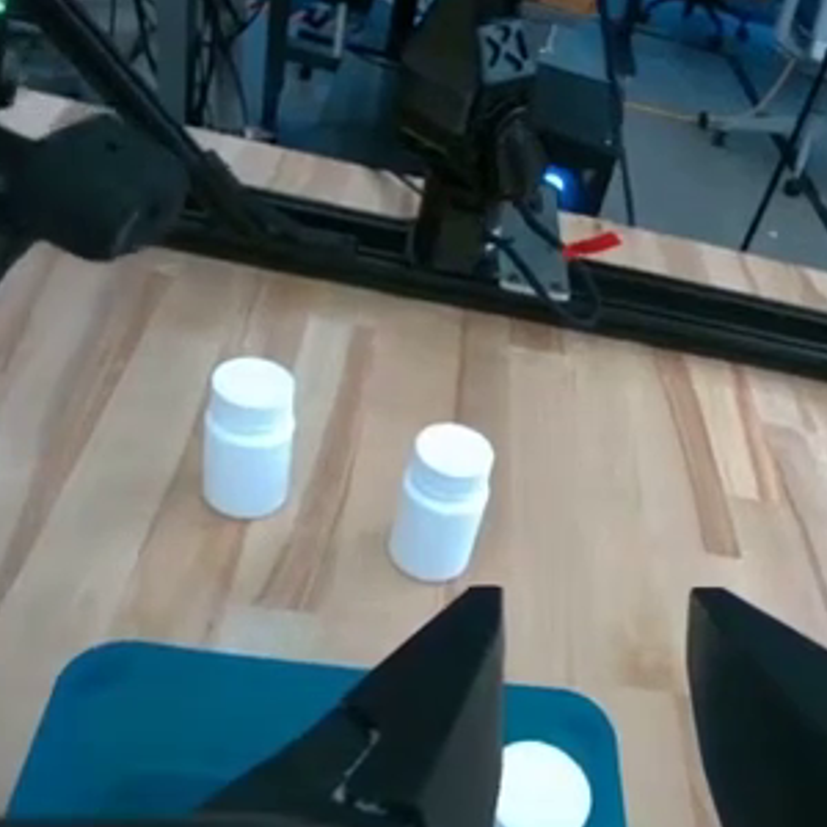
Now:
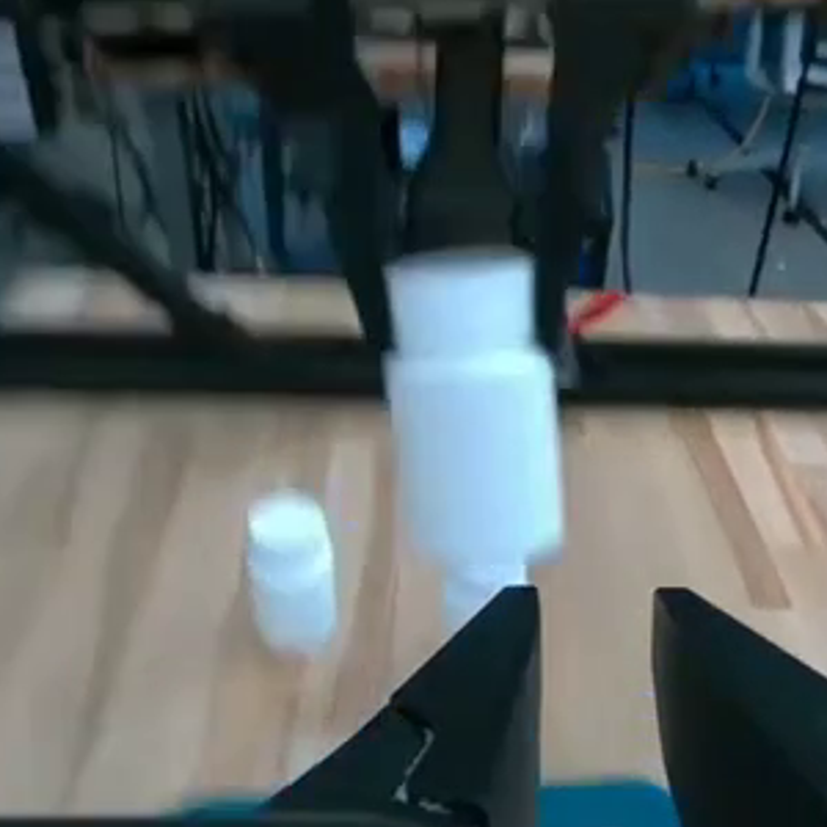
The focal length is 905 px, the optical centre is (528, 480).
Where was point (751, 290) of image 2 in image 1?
[743, 250]
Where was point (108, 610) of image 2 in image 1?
[51, 444]
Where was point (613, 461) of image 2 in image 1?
[590, 387]
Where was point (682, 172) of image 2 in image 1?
[692, 121]
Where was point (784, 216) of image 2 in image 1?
[786, 185]
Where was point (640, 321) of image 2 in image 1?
[637, 256]
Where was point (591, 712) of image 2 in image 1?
[529, 625]
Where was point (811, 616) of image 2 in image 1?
[758, 568]
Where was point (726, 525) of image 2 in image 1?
[689, 467]
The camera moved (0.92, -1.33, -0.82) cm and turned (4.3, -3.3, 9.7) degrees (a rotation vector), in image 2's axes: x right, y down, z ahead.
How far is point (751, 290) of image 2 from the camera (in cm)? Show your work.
Same point in image 1: (743, 250)
Lens distortion: small
With the camera's turn undone = (743, 250) rotated by (-4.3, 3.3, -9.7) degrees = (758, 281)
Disparity in y = 281 - 290 = -9 px, too small to triangulate
Estimated depth: about 290.0 cm
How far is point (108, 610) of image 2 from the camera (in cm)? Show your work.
Same point in image 1: (51, 444)
Lens distortion: small
With the camera's turn undone = (51, 444) rotated by (-4.3, 3.3, -9.7) degrees = (121, 586)
Disparity in y = 586 - 610 = -24 px
Pixels from centre = 586 - 480 = 106 px
Depth = (focal length * move down - pixels from centre * move ahead) / disparity = (905 * (-1.33) - 106 * (-0.82)) / (-24) = (-1203.65 - (-86.92)) / (-24) = -1116.73 / (-24) = 46.5 cm
